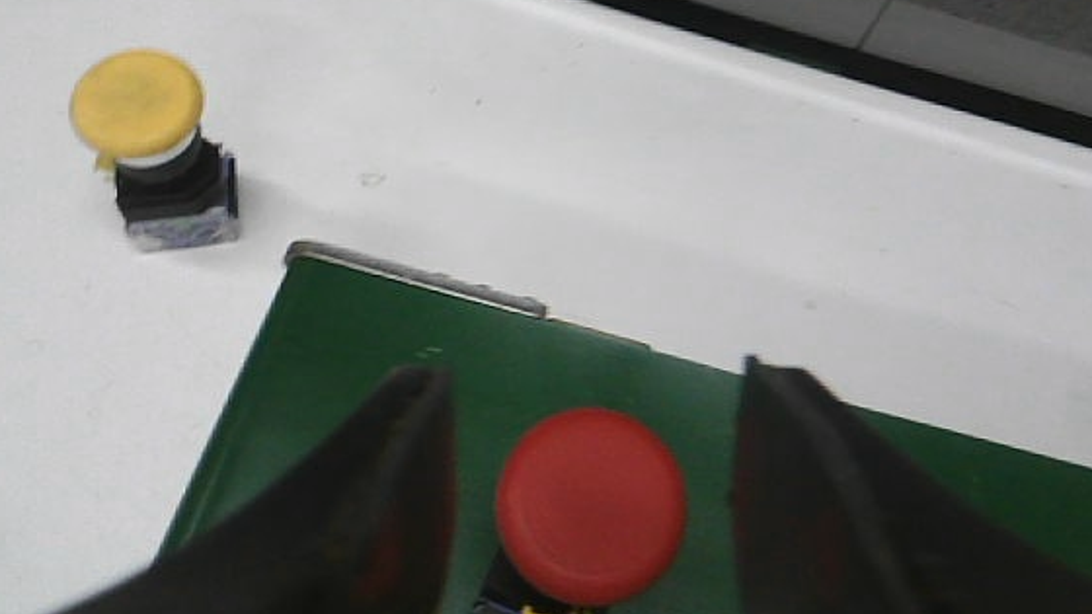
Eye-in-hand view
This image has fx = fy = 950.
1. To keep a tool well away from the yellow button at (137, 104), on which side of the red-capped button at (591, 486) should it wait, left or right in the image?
Right
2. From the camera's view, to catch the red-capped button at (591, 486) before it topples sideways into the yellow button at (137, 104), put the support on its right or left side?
Left
